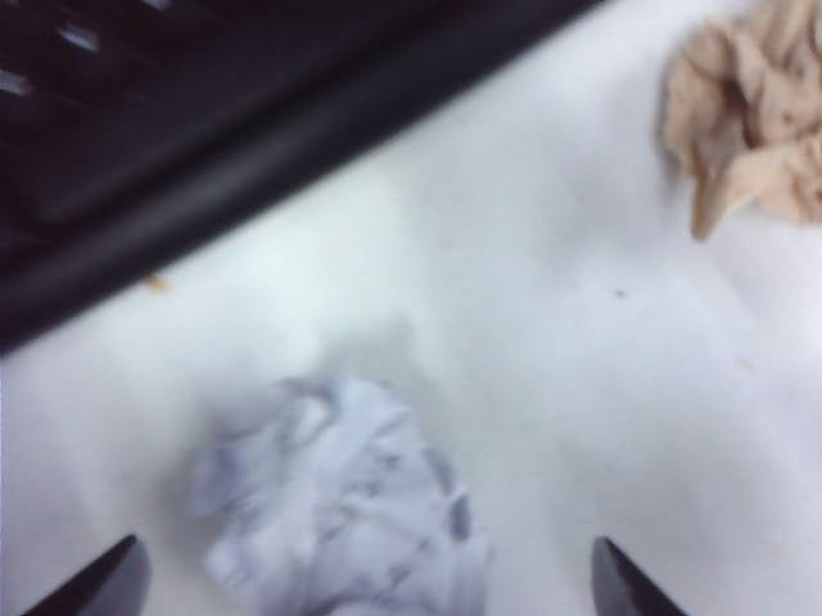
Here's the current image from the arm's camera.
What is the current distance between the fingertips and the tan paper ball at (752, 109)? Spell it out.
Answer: five inches
